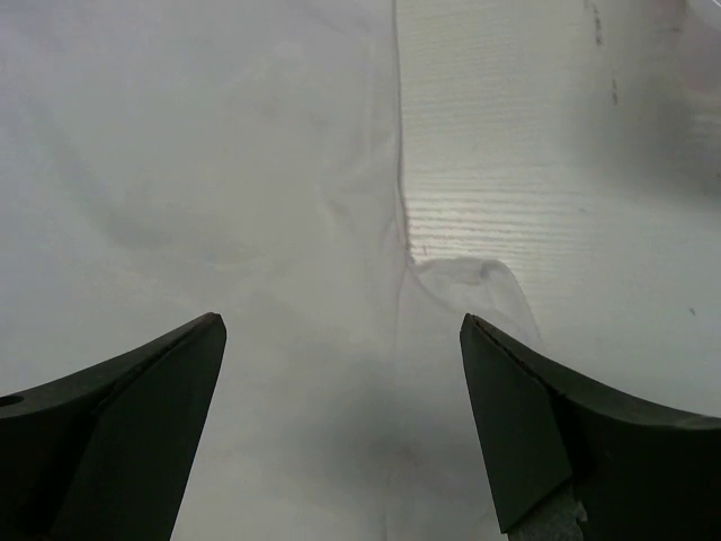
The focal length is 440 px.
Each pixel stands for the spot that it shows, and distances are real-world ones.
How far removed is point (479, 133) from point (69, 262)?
0.902 ft

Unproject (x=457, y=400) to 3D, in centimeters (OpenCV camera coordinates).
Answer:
(5.0, 6.4, 22.8)

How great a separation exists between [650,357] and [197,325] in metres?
0.20

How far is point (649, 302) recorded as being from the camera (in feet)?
0.69

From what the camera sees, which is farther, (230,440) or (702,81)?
(230,440)

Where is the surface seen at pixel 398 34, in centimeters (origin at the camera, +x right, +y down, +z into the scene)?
(2.1, -13.8, 24.9)

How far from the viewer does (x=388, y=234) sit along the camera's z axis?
243 millimetres

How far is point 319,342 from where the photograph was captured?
0.25 metres

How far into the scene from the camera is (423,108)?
24.3 centimetres

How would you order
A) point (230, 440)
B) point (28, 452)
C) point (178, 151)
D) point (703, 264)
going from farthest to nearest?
point (178, 151) > point (230, 440) > point (703, 264) > point (28, 452)

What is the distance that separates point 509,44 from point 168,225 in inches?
8.87

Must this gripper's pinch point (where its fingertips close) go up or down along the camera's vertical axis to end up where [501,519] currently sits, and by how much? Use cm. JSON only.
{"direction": "down", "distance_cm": 4.4}

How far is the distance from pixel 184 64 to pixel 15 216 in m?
0.16

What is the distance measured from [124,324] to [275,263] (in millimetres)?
111

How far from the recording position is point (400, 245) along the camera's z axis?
24.1 cm

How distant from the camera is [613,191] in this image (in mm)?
217

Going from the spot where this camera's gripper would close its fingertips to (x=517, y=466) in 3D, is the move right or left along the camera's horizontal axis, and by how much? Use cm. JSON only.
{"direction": "right", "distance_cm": 4.1}

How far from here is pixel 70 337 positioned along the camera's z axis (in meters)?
0.29

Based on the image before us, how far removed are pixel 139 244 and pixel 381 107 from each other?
174 mm

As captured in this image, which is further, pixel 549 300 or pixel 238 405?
pixel 238 405

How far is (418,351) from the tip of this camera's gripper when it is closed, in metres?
0.10

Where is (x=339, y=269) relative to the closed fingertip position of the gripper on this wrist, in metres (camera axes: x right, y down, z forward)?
(-0.006, -0.021, 0.099)

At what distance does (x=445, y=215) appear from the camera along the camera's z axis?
23.6 cm

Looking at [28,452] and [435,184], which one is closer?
[28,452]

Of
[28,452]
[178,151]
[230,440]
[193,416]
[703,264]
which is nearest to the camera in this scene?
[28,452]

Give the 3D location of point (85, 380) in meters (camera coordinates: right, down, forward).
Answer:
(-0.056, 0.021, 0.088)

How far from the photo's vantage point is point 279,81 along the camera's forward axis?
26.5 centimetres
